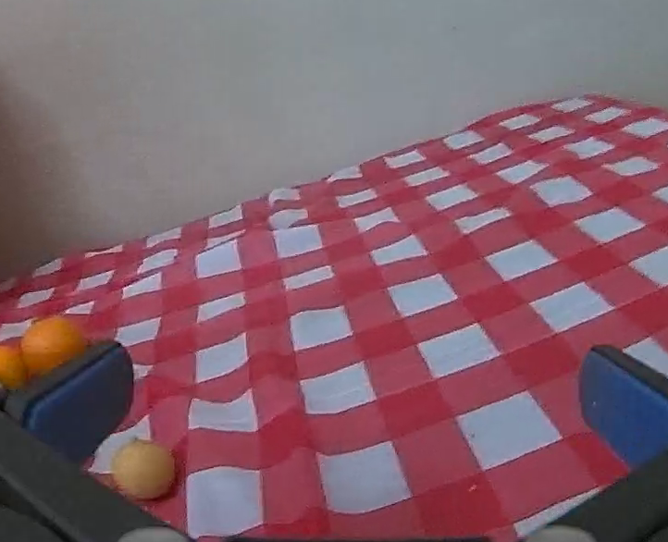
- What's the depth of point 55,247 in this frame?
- 24.4 inches
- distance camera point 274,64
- 23.3 inches
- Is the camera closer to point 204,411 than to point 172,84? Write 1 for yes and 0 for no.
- 1
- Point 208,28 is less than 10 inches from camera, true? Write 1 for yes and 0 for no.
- 0
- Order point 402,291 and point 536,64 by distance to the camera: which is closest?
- point 402,291
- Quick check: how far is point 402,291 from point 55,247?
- 15.4 inches
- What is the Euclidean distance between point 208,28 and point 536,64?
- 12.3 inches
